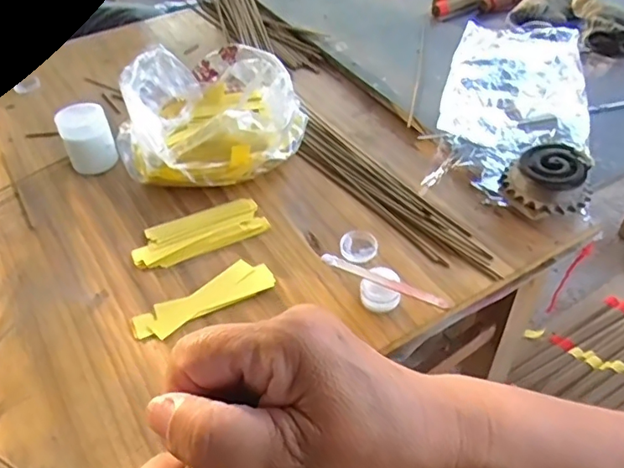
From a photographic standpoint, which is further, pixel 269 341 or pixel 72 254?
pixel 72 254

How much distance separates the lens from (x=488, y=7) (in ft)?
2.909

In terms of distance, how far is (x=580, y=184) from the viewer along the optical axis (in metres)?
0.538

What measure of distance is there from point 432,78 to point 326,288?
0.376m

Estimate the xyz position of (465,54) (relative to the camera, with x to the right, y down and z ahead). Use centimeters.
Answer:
(21.4, -24.9, 74.6)

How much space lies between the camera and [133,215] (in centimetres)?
59.4

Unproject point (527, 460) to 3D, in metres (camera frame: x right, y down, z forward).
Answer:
(0.079, 0.083, 0.197)

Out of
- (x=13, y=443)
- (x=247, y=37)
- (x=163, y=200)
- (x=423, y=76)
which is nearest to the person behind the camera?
(x=13, y=443)

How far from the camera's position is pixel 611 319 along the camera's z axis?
3.043 ft

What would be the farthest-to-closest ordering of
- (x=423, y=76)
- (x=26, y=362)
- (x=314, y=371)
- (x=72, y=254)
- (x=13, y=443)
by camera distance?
(x=423, y=76) → (x=72, y=254) → (x=26, y=362) → (x=13, y=443) → (x=314, y=371)

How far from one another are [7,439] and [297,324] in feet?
1.141

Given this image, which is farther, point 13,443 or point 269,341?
point 13,443

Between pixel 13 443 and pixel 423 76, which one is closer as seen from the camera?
pixel 13 443

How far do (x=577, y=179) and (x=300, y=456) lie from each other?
46.9 cm

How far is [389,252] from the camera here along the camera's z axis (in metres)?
0.545

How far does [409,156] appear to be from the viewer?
646mm

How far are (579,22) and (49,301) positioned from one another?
809 millimetres

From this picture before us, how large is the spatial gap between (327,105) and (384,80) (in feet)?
0.294

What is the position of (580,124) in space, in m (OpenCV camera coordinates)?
(0.318, -0.129, 0.635)

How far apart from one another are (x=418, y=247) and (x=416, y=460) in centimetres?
37.6

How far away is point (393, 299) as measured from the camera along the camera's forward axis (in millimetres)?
483

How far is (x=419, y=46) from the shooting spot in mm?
808

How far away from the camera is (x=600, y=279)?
1.037m
